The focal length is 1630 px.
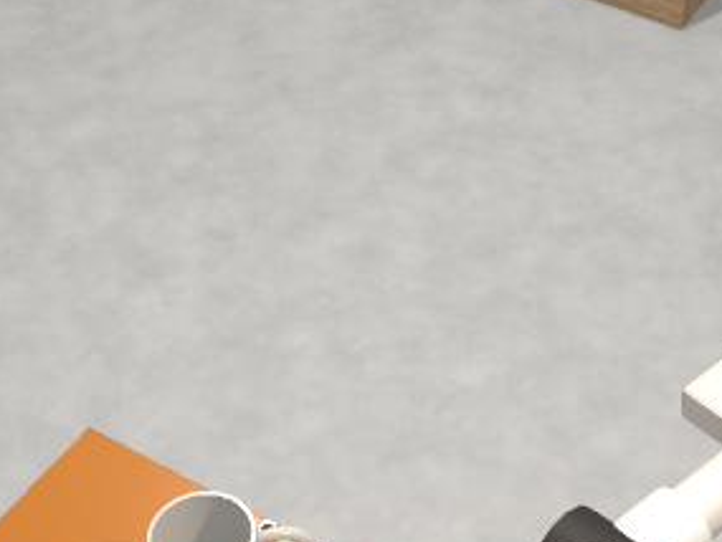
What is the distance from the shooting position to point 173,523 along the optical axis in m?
1.088

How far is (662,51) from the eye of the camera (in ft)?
8.217

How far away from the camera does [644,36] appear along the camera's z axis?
2.533 m

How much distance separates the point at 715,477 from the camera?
103.2cm
